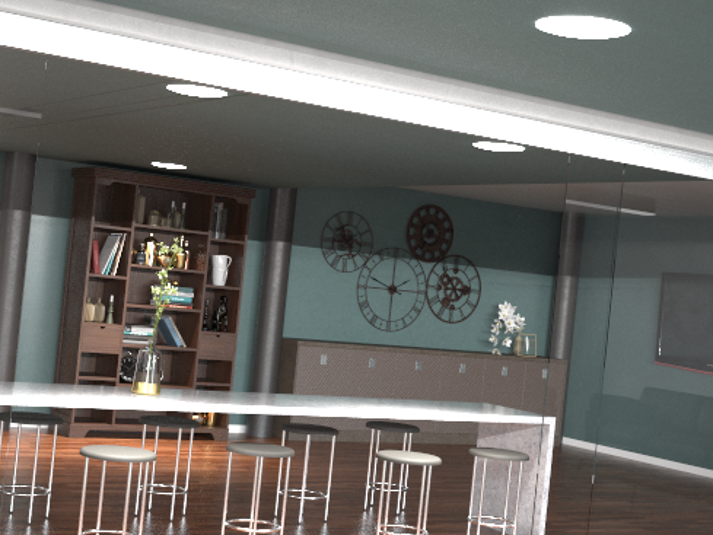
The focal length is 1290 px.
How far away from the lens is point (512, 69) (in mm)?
4075

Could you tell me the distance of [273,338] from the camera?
34.8 ft

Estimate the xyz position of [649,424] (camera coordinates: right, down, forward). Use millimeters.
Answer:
(1160, 624, 5110)

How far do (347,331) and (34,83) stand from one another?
25.2 ft

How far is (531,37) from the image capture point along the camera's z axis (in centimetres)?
356

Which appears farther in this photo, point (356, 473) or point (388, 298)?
point (388, 298)

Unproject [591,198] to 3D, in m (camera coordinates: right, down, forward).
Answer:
(0.89, -0.26, 4.90)

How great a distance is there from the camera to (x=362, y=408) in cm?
645

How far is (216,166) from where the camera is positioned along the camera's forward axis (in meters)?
8.95

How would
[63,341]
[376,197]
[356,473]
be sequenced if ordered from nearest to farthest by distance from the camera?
[356,473] < [63,341] < [376,197]

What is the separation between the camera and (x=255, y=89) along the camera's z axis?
4071mm

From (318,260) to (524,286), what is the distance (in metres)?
2.32

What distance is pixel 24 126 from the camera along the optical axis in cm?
370

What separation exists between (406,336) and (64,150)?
393cm

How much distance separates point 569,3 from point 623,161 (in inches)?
75.0

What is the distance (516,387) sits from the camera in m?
11.8

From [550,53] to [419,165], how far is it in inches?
145

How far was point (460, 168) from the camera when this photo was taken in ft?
24.1

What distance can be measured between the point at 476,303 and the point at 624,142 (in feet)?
23.4

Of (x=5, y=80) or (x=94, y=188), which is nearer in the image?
(x=5, y=80)

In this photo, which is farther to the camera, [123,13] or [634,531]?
[634,531]

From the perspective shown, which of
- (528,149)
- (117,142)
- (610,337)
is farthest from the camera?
(117,142)

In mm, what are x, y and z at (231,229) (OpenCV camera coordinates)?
(-1002, -302, 10338)
